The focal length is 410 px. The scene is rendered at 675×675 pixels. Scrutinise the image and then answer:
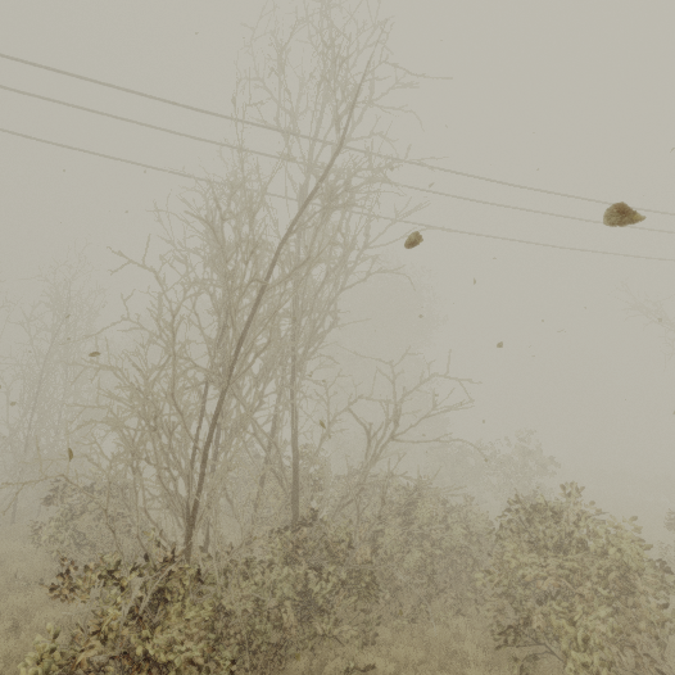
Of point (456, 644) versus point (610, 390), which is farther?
point (610, 390)

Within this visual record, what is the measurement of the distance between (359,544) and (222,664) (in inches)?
121

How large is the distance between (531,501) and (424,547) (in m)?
5.07

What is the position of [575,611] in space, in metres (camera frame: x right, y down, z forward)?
(3.57, 4.13, 6.23)

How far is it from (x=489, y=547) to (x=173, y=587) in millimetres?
8646

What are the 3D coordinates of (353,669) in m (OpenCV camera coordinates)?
(0.26, 5.53, 6.79)

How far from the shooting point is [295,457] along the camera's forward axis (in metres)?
8.53

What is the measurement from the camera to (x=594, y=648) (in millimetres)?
5736

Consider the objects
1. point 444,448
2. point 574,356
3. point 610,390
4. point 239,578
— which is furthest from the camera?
point 610,390

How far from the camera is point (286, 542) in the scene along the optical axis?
799 centimetres

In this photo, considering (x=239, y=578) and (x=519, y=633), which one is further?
(x=239, y=578)

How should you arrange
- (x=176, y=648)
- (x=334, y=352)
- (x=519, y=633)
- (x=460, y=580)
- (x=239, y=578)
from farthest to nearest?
(x=334, y=352) > (x=460, y=580) > (x=239, y=578) > (x=519, y=633) > (x=176, y=648)

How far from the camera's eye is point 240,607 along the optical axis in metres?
6.43

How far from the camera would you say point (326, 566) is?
742 centimetres

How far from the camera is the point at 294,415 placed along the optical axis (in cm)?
848

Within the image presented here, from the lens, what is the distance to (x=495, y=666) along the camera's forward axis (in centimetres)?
725

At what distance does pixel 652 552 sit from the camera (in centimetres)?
1381

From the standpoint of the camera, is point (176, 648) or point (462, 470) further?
point (462, 470)

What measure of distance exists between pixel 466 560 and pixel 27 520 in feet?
51.5

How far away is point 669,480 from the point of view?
2775 cm
